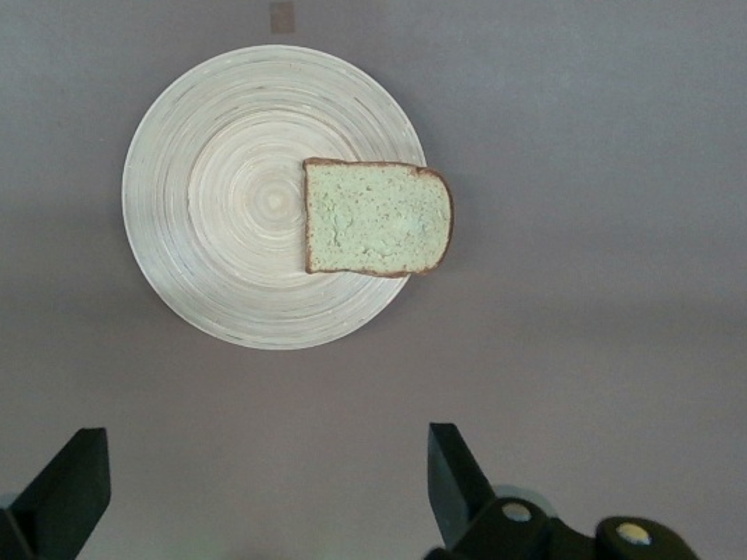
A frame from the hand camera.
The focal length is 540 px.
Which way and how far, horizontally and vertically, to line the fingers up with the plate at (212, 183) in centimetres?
Left by 8.5 centimetres, up by 7.7 centimetres.
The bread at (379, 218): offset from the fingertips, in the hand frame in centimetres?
Right by 8.1 centimetres, up by 4.4 centimetres, forward by 35.7 centimetres.
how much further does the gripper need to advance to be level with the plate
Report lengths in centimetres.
39.7 centimetres.
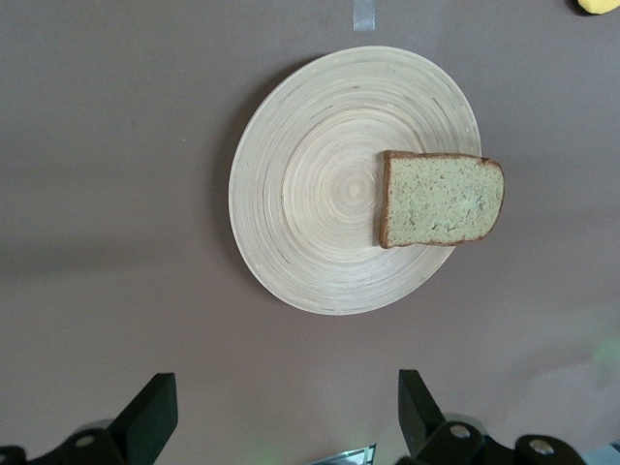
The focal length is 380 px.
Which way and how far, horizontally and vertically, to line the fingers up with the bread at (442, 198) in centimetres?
Right by 16.1 centimetres, up by 8.3 centimetres.
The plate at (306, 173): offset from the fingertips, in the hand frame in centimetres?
Right by 0.3 centimetres, up by 10.9 centimetres, forward by 25.8 centimetres.
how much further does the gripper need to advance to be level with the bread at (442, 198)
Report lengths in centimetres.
28.3 centimetres.
